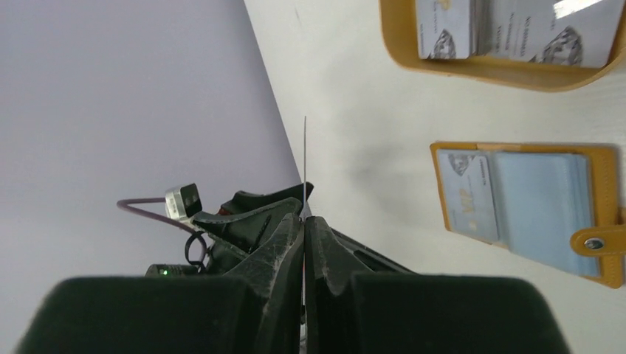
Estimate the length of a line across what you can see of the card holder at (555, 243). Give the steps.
Actual size: about 15.6 cm
Edge pixels: (443, 212), (619, 216)
Size in pixels = sqrt((619 - 443)^2 + (216 - 212)^2) = 176 px
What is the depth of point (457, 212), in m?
0.34
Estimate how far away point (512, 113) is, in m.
0.25
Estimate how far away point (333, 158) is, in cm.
60.5
